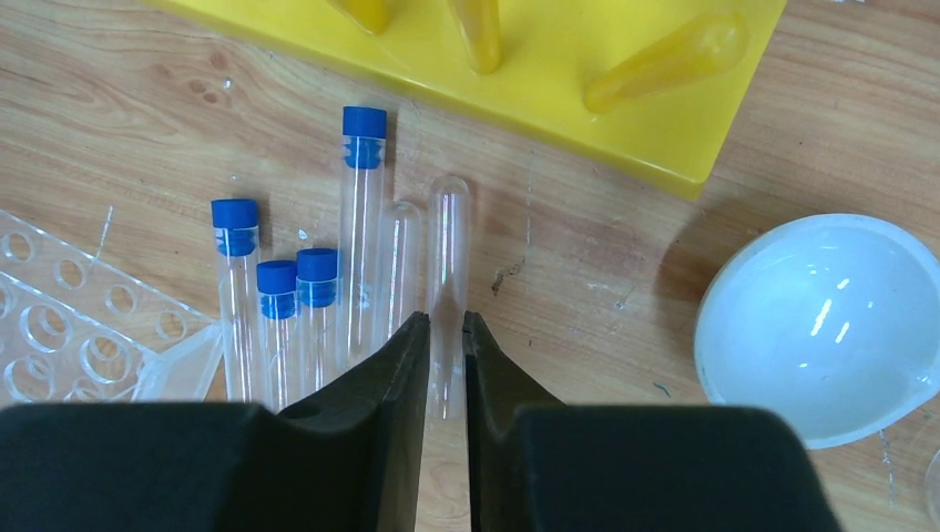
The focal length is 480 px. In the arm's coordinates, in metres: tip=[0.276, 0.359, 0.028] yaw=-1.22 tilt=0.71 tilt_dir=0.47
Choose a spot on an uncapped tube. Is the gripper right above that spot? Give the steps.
Uncapped tube: pixel (447, 233)
Spot straight below the gripper: (448, 321)
Offset right in the image ≈ 0.000 m
Offset up in the image ≈ 0.029 m
Image right, in the arm's axes = (cos(yaw), sin(yaw)) = (cos(-1.22), sin(-1.22)) = (0.344, -0.939)
Image up, in the arm's axes = (-sin(yaw), cos(yaw)) = (0.939, 0.344)
Move = offset right * image right + offset up * image up = 0.000 * (0.344, -0.939) + 0.029 * (0.939, 0.344) = (0.027, 0.010) m
Goal = tip + move = (0.276, 0.359) + (0.027, 0.010) = (0.303, 0.369) m
Length of the move = sqrt(0.027^2 + 0.010^2) = 0.029 m
Lined up (within 0.02 m)? 0.029 >= 0.02, so no
